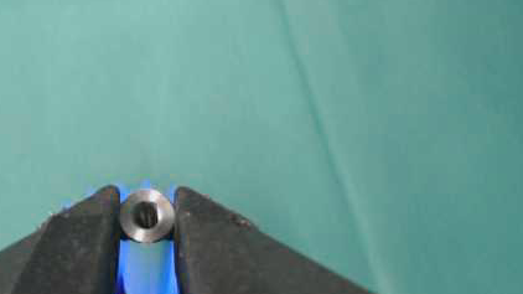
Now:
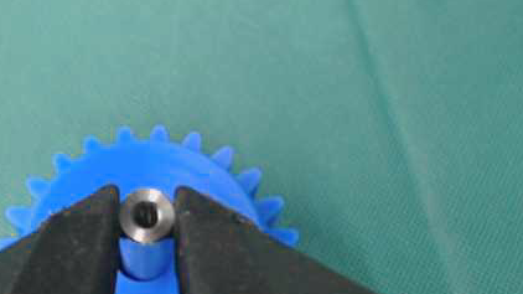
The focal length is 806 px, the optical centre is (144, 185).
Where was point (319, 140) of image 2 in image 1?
[278, 195]
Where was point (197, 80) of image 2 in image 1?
[178, 145]
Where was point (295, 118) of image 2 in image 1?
[259, 177]
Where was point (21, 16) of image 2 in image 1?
[33, 93]
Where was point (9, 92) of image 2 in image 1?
[23, 156]
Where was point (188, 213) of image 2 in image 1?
on the gripper
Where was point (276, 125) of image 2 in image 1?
[244, 183]
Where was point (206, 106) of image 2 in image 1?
[186, 167]
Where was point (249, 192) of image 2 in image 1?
hidden
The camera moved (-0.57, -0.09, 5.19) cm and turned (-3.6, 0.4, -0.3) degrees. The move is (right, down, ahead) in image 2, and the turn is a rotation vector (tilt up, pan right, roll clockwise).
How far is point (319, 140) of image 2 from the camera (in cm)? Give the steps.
Match in image 1: (278, 195)
Lens distortion: small
With the camera's turn undone = (278, 195) rotated by (3.6, -0.4, 0.3) degrees = (272, 145)
Disparity in x = 272 - 319 = -47 px
Pixels from centre = 272 - 144 = 128 px
Depth = (focal length * move right - pixels from centre * move ahead) / disparity = (806 * (-0.57) - 128 * 5.19) / (-47) = (-459.42 - 664.32) / (-47) = -1123.74 / (-47) = 23.9 cm
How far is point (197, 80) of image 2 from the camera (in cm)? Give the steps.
Match in image 1: (178, 145)
Lens distortion: small
With the camera's turn undone = (178, 145) rotated by (3.6, -0.4, 0.3) degrees = (173, 94)
Disparity in x = 173 - 197 = -24 px
Pixels from centre = 173 - 144 = 29 px
Depth = (focal length * move right - pixels from centre * move ahead) / disparity = (806 * (-0.57) - 29 * 5.19) / (-24) = (-459.42 - 150.51) / (-24) = -609.93 / (-24) = 25.4 cm
